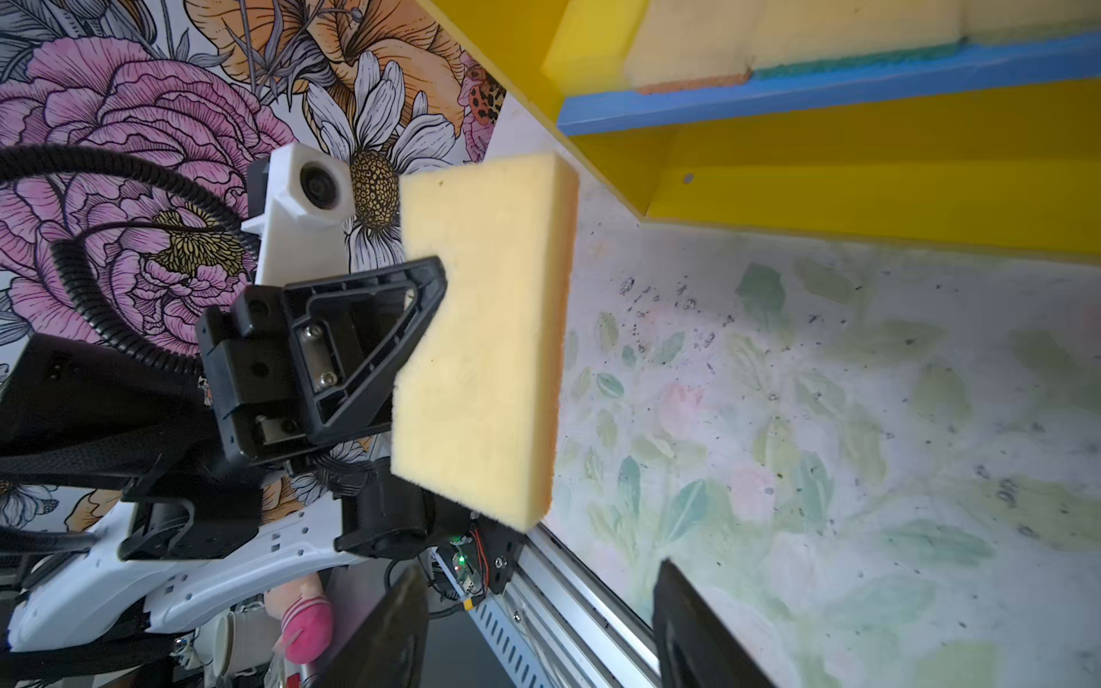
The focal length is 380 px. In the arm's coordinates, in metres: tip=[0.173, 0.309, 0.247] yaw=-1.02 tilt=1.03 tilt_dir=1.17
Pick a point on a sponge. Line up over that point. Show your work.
Sponge: pixel (491, 216)
Spot straight below the gripper: (778, 525)
Gap right in the picture ~ -0.015 m
Gap up in the picture ~ 0.103 m
Picture right, in the arm's axes = (cos(yaw), sin(yaw)) = (cos(-1.02), sin(-1.02)) = (0.523, -0.852)
Picture up, in the arm's axes = (-sin(yaw), cos(yaw)) = (0.852, 0.523)
Move = gap right * picture right + gap up * picture up = -0.015 * (0.523, -0.852) + 0.103 * (0.852, 0.523) = (0.080, 0.067) m
New position = tip + move = (0.173, 0.309) + (0.080, 0.067) = (0.253, 0.376) m
Distance to move = sqrt(0.080**2 + 0.067**2) = 0.104 m
Lined up to begin with (within 0.02 m)? 0.104 >= 0.02, so no
